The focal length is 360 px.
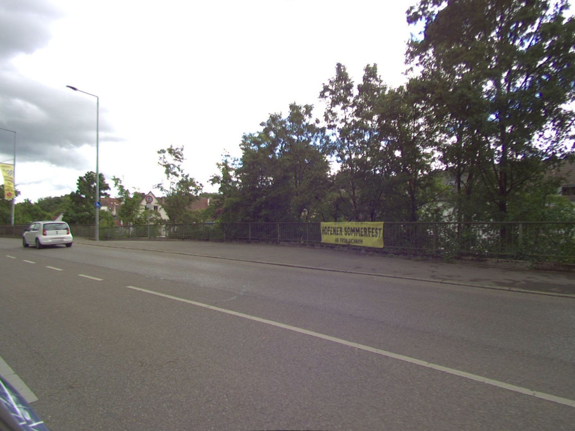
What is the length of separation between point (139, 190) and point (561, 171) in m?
36.2

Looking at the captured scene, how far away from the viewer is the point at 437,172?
16.7 m

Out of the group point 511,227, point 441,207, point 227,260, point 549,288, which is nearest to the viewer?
point 549,288

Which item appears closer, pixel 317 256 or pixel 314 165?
pixel 317 256

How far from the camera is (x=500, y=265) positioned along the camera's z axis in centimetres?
969

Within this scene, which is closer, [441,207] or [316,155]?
[441,207]

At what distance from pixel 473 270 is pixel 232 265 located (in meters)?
7.03

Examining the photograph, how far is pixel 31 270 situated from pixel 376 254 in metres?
11.6

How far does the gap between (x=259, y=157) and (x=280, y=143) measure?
8.08ft

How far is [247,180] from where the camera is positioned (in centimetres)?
2263

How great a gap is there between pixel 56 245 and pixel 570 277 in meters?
21.2

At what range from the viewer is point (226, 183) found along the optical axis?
24.1 m

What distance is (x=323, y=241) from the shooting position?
63.3 ft

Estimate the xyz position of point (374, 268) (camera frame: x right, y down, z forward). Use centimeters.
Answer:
(244, 144, 1006)

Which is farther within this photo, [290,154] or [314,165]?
[290,154]

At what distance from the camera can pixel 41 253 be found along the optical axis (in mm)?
17679

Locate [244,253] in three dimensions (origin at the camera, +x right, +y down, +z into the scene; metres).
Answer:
(-1.80, 1.57, 15.29)

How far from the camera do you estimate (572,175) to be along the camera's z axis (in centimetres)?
1042

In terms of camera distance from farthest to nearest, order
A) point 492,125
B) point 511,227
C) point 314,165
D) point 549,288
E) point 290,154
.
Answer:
point 290,154
point 314,165
point 511,227
point 492,125
point 549,288

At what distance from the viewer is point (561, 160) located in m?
10.1

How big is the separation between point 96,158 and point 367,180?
19.2 m

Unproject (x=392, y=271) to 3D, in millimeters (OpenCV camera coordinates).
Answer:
(2752, 1434, 9360)

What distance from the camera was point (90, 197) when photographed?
41.2 metres
